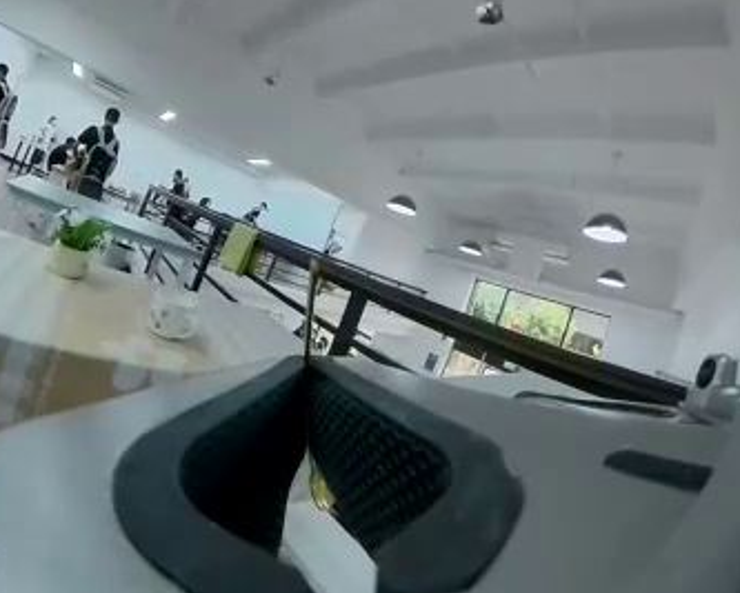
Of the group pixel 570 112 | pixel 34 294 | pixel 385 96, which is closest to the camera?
pixel 34 294

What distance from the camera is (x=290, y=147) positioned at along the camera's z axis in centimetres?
471.1

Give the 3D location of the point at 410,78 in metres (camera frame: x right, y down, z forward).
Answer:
(0.604, -2.592, 3.585)

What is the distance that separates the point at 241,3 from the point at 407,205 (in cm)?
364.8

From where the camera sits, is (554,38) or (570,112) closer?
(554,38)

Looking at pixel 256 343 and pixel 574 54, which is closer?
pixel 256 343

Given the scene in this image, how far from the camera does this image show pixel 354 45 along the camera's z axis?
3263mm

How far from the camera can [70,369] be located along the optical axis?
40.9 centimetres

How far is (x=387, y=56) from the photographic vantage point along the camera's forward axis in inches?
132.60

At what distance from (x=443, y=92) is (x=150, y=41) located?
3914 millimetres

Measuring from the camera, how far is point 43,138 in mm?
3293

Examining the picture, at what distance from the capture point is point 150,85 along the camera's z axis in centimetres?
305.2

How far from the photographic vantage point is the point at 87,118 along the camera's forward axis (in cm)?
357.9

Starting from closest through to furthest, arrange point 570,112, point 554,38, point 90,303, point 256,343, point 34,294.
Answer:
point 34,294 → point 90,303 → point 256,343 → point 554,38 → point 570,112

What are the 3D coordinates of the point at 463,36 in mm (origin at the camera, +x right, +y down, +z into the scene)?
(1090, -2510, 2765)

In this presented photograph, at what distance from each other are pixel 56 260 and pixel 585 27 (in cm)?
385.7

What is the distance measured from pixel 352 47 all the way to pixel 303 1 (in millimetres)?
881

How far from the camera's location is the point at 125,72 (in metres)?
2.761

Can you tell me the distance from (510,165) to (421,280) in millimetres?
2601

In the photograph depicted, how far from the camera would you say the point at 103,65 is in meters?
2.534

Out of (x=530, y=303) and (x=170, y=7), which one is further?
(x=530, y=303)

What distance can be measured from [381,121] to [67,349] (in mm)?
5519

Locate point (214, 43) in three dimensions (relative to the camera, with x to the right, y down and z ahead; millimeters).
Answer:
(-2014, -3372, 3324)
